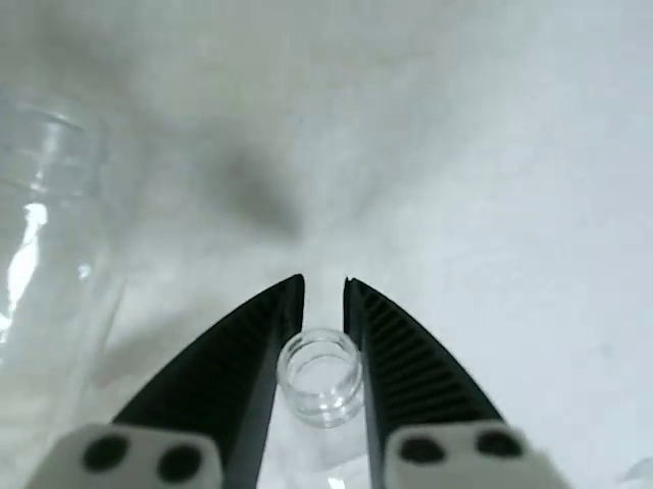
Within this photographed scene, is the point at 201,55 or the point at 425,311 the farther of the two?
the point at 425,311

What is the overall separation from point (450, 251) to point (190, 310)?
0.271ft

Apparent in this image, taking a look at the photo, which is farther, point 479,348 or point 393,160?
point 479,348

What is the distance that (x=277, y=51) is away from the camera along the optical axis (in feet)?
0.355

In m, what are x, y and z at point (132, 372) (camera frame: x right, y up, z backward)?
(-0.060, -0.037, -0.134)

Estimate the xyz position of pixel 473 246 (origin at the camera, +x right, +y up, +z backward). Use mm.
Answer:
(45, 0, -152)

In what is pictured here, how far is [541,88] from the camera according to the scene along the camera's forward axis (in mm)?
134

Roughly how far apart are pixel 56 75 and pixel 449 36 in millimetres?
93

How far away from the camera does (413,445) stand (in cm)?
7.7

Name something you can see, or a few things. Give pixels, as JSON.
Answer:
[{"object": "small clear bottle", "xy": [320, 379]}]

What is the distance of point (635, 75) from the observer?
5.60 inches

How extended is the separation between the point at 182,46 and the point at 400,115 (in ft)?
0.186

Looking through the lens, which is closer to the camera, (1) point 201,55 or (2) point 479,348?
(1) point 201,55

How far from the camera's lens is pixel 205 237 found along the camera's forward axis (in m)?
0.123

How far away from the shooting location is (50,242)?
11.2 cm

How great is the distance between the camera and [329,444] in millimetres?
172

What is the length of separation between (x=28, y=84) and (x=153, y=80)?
0.083ft

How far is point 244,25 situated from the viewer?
0.104 metres
